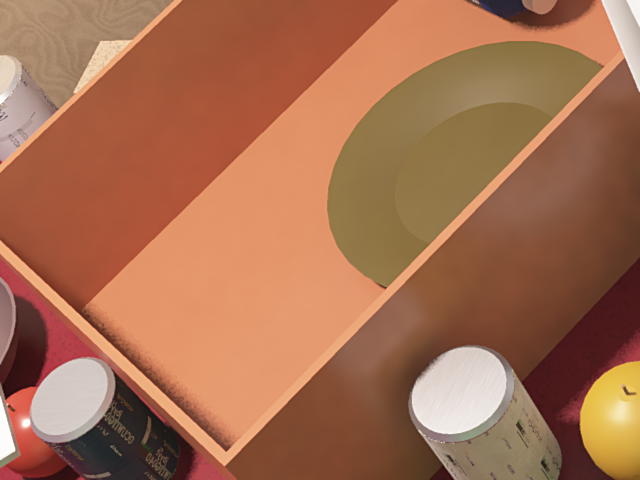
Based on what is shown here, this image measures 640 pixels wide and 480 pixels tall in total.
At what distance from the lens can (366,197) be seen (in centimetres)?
132.5

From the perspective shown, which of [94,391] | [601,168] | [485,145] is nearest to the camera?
[601,168]

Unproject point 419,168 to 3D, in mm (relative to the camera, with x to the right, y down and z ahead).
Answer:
(83, -60, 1329)

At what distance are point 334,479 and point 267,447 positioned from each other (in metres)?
0.076

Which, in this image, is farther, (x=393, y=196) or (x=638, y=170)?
(x=393, y=196)

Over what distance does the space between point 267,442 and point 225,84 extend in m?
0.455

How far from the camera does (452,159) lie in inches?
51.92

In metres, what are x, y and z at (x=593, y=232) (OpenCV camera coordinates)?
(0.196, -0.005, 1.141)

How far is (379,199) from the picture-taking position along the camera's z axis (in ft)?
4.335

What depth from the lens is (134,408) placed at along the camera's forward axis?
120.6 cm

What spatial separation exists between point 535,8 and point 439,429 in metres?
0.456

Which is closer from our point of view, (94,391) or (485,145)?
(94,391)

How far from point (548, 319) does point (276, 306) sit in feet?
0.834

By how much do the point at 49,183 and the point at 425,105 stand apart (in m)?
0.324

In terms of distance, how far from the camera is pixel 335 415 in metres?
1.057

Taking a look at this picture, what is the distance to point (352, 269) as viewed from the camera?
129.8 centimetres

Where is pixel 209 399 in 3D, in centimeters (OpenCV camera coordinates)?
(-8.9, 12.8, 128.0)

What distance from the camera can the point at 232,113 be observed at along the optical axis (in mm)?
1412

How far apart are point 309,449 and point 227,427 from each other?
0.209 m

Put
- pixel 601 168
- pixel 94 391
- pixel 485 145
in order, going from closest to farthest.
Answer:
pixel 601 168 < pixel 94 391 < pixel 485 145

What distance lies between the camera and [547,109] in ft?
4.285

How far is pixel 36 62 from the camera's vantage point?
1985 mm
